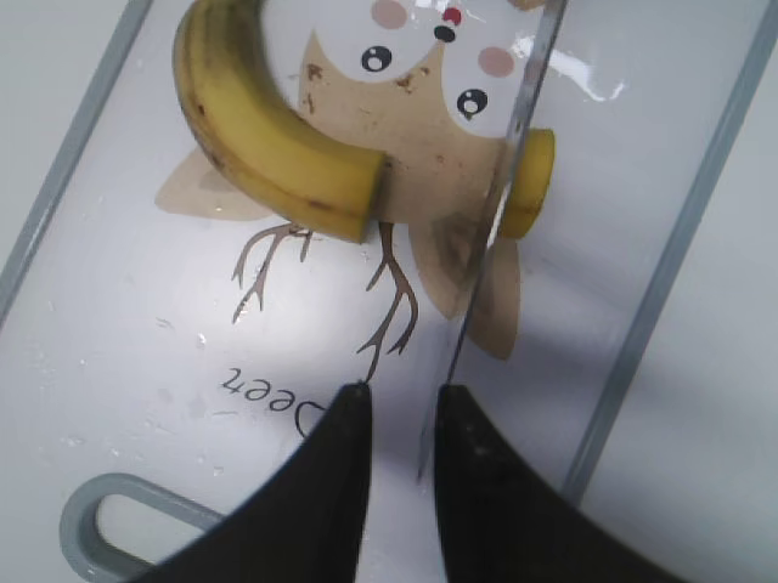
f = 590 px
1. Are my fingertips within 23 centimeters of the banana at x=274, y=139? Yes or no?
Yes
